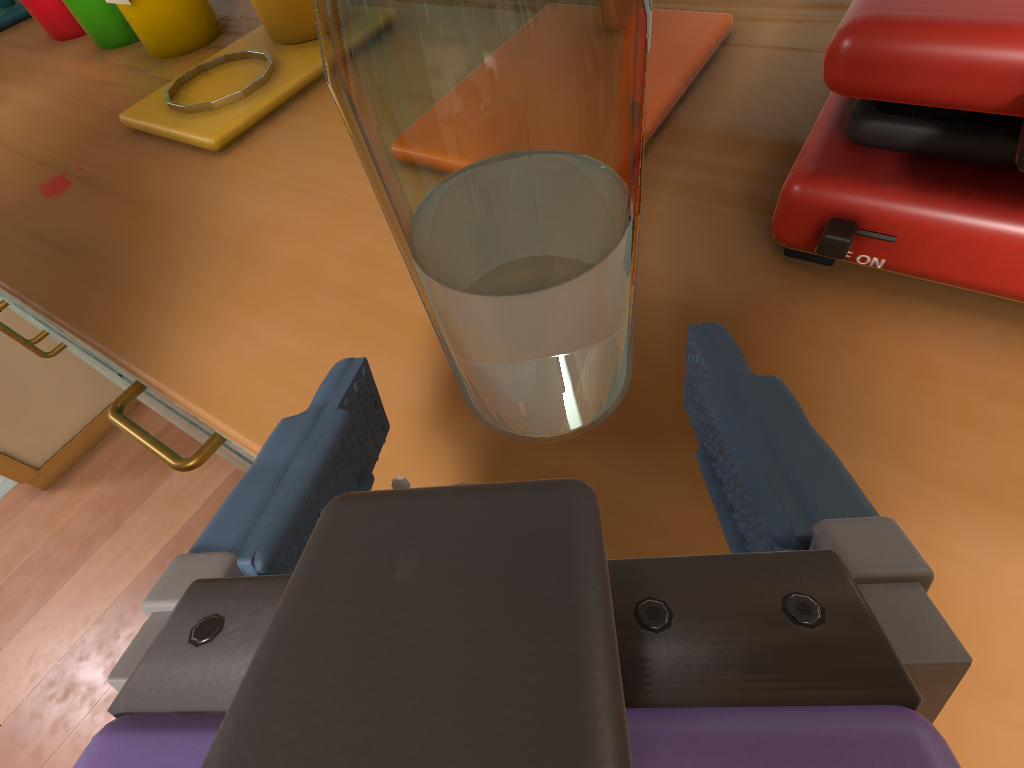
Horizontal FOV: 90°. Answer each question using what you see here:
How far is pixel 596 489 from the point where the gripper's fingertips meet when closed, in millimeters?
75

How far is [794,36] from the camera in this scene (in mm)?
389

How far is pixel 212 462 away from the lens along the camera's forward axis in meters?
1.32

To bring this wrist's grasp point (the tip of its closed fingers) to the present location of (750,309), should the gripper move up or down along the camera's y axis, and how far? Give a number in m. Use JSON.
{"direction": "up", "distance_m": 0.035}

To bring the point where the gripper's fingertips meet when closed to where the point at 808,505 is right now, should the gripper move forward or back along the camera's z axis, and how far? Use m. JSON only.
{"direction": "back", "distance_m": 0.072}

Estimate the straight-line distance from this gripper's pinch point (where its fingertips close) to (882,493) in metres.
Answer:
0.14

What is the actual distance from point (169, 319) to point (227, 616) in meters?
0.31

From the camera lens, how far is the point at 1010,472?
18.9 centimetres

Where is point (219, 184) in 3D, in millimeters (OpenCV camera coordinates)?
(-230, -157, 401)

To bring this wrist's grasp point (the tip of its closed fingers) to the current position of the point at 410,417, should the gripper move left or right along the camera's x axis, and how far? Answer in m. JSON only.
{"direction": "left", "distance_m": 0.053}

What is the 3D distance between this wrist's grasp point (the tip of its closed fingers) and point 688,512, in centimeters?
9.2

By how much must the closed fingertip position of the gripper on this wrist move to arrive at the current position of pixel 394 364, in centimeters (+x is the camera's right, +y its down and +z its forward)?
(-6.6, -0.9, 10.8)

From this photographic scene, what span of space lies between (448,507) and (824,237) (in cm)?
23.1

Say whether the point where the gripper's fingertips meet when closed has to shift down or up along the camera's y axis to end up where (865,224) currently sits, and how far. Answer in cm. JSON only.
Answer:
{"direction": "up", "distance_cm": 6.8}

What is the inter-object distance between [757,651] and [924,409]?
0.673 ft

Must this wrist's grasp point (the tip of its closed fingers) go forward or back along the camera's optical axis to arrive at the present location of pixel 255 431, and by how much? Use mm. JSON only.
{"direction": "forward", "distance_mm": 98}

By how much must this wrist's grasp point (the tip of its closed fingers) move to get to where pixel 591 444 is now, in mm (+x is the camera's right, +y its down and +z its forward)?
(30, 28, 64)

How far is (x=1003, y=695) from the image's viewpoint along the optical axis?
154 mm

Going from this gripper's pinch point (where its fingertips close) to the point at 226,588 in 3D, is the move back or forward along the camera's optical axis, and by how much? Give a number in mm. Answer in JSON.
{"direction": "back", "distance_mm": 81}

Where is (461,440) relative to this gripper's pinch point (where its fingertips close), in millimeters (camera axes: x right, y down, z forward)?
(-28, 27, 76)
